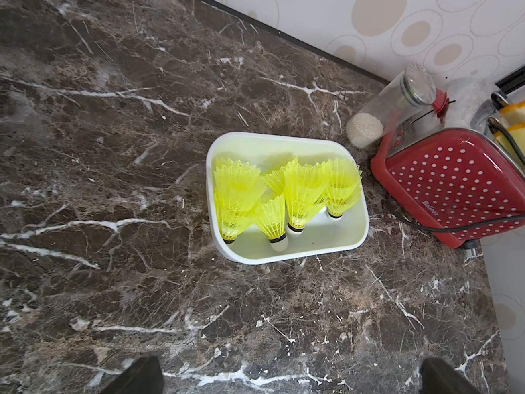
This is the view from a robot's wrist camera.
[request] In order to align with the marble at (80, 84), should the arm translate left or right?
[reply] left
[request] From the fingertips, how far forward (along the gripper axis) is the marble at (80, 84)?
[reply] 30.8 cm
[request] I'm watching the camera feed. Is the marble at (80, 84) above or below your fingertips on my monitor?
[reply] above
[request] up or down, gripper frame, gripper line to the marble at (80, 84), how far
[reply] up: 7.5 cm
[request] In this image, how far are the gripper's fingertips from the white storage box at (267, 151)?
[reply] 33.5 cm
